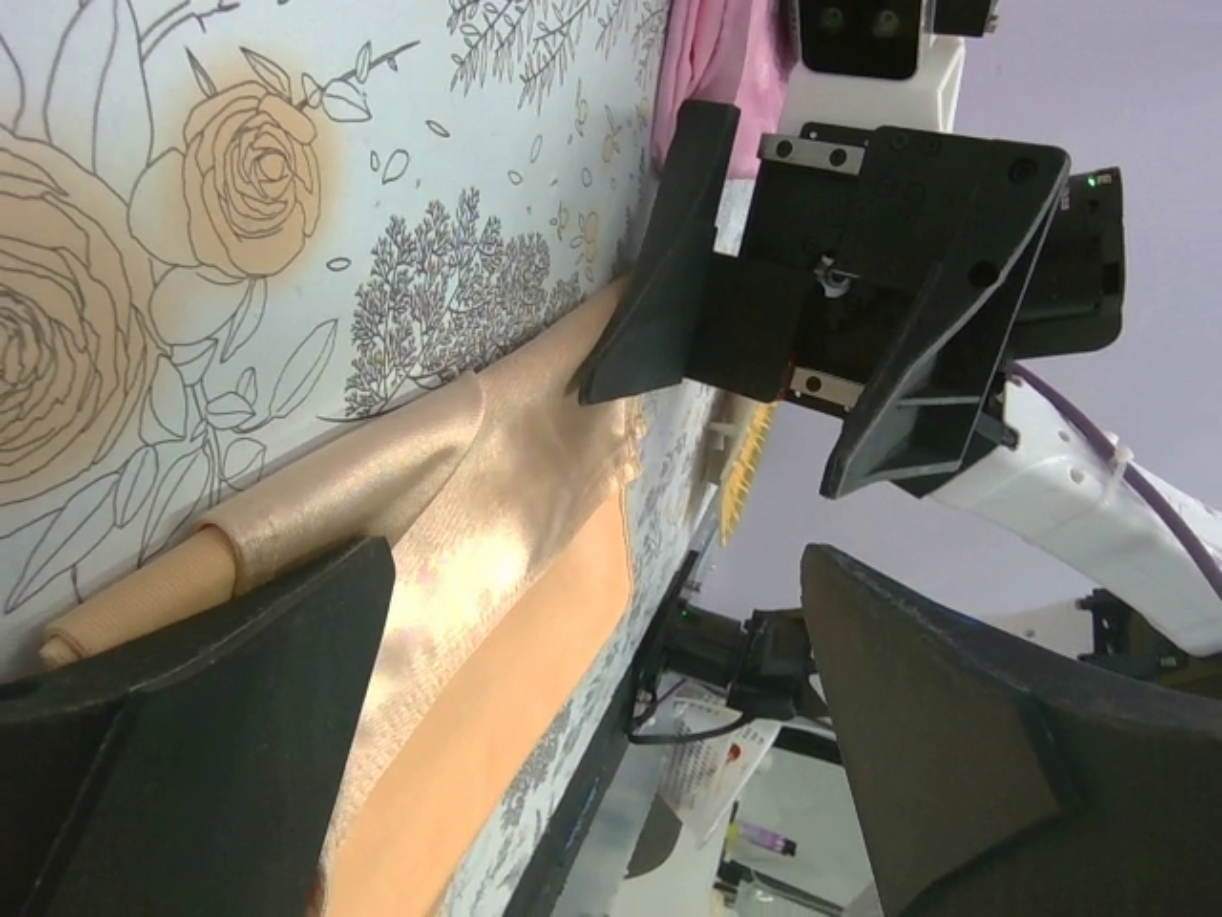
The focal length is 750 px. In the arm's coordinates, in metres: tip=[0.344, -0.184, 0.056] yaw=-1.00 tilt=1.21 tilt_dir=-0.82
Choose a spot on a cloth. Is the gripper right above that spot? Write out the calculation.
Cloth: at (728, 48)
Spot straight below the gripper: (427, 508)
Gap right in the image ≈ 0.211 m
Gap up in the image ≈ 0.050 m
Image right, in the arm's axes = (cos(yaw), sin(yaw)) = (cos(-1.00), sin(-1.00)) = (0.540, -0.841)
Image up, in the arm's axes = (-sin(yaw), cos(yaw)) = (0.841, 0.540)
Move = gap right × image right + gap up × image up = 0.211 × (0.540, -0.841) + 0.050 × (0.841, 0.540) = (0.156, -0.150) m
Goal = tip + move = (0.344, -0.184) + (0.156, -0.150) = (0.500, -0.334) m
Length of the move = √(0.156² + (-0.150)²) = 0.216 m
Lined up (within 0.02 m)? 0.216 ≥ 0.02, so no
